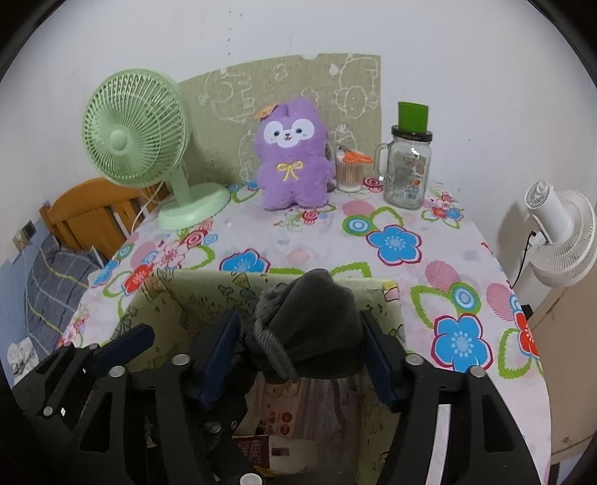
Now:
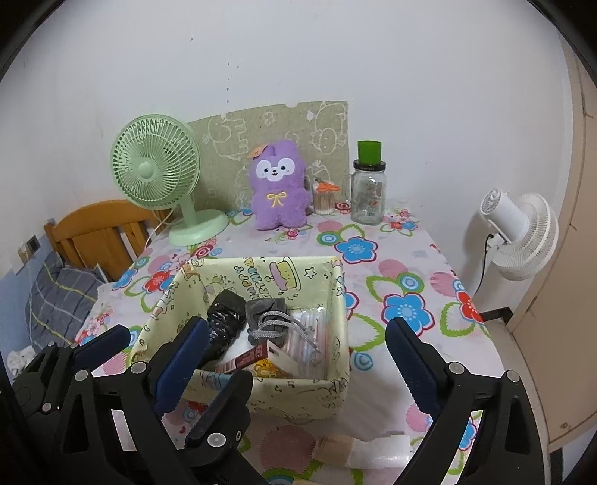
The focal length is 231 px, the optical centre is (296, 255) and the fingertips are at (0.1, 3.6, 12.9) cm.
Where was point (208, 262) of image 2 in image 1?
[180, 274]
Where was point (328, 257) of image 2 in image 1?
[377, 281]
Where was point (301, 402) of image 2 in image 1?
out of view
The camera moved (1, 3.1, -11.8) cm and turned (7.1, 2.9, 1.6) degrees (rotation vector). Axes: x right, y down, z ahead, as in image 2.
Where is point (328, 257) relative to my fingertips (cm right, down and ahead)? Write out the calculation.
Match in image 1: (377, 281)
Lens distortion: small
Corrected for the turn = (377, 281) rotated by (-7.1, -2.9, -1.6) degrees = (367, 308)
Disparity in y = 308 - 257 = 51 px
Pixels from centre = 308 - 255 = 53 px
Depth = (focal length · move down - pixels from centre · move ahead) / disparity = (231 · 3.1 - 53 · (-11.8)) / 51 = (716.1 - (-625.4)) / 51 = 1341.5 / 51 = 26.3 cm
Right of the camera = (x - centre x) · depth / focal length = (328 - 296) · 26.3 / 231 = 3.6 cm
Down from the camera = (y - centre y) · depth / focal length = (257 - 255) · 26.3 / 231 = 0.2 cm
From the fingertips = (right, down, depth) - fingertips = (3.6, 0.2, 26.3) - (0.1, 3.6, 12.9) = (3.5, -3.4, 13.4) cm
Would closing now pinch that exact spot? no
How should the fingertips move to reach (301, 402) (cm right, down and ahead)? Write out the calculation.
Match in image 1: out of view, so can't triangulate
Estimated depth ≈ 15.7 cm
Right of the camera ≈ 0.4 cm
Down from the camera ≈ 11.7 cm
From the fingertips = (right, down, depth) - fingertips = (0.4, 11.7, 15.7) - (0.1, 3.6, 12.9) = (0.3, 8.1, 2.8) cm
Would closing now pinch that exact spot? no
